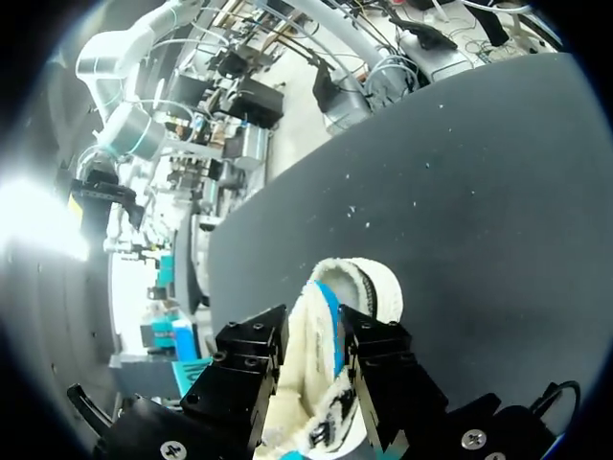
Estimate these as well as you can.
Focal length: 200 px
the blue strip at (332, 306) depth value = 5 inches
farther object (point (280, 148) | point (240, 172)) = point (240, 172)
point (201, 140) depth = 72 inches
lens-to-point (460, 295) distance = 5 inches
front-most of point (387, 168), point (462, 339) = point (462, 339)
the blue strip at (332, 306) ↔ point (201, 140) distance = 95 inches
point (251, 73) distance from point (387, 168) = 175 inches
